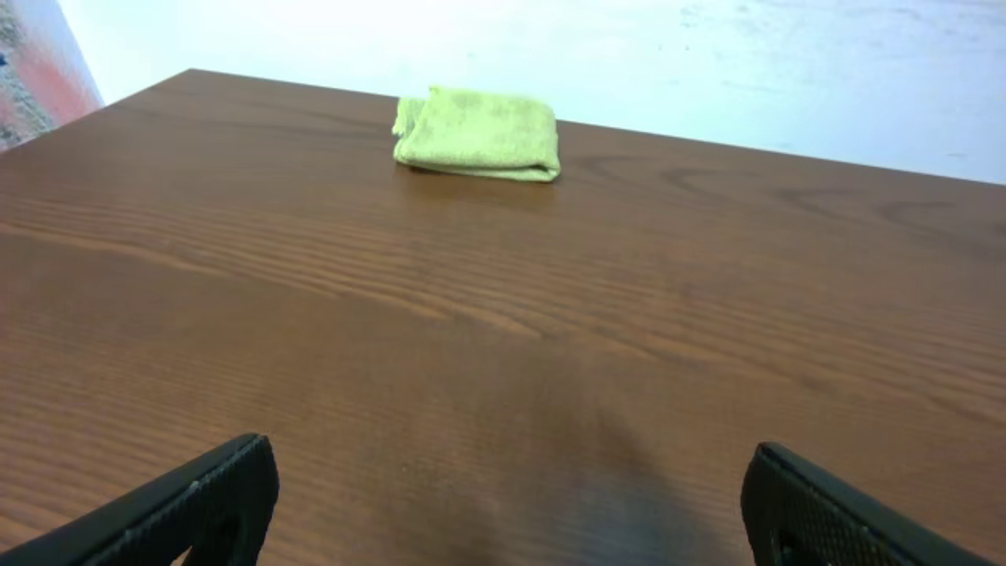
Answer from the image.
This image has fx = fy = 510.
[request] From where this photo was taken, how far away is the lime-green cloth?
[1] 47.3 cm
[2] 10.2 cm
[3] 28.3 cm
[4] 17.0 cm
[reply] 1
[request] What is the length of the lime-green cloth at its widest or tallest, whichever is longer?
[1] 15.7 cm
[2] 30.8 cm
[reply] 1
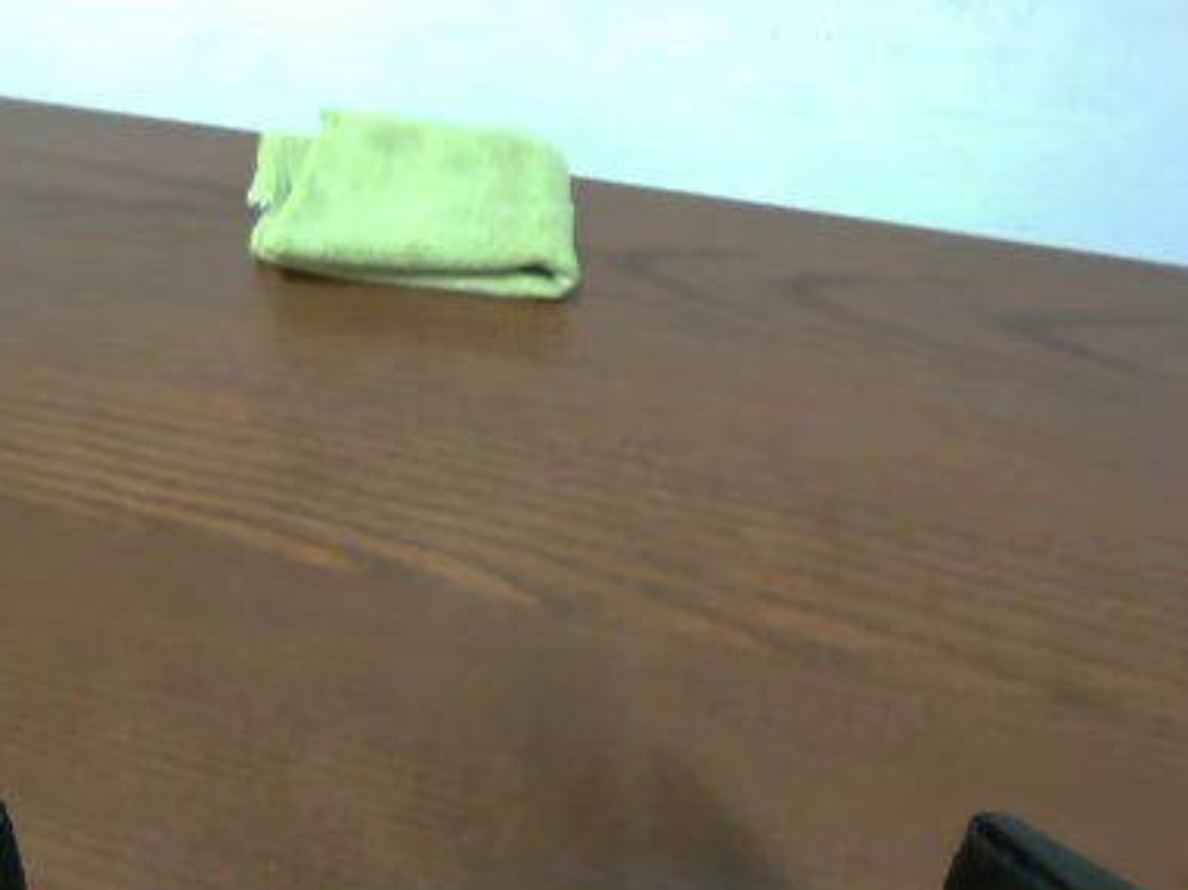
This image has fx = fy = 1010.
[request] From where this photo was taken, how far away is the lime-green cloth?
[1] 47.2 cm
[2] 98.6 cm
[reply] 1
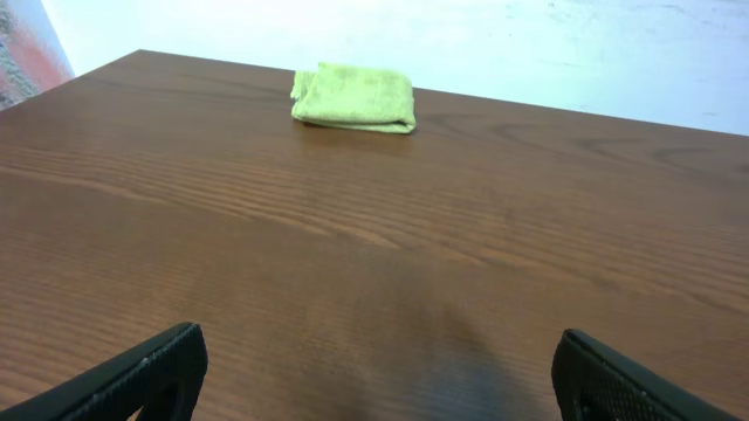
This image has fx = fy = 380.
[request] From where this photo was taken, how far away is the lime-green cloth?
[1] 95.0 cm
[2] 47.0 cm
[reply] 2
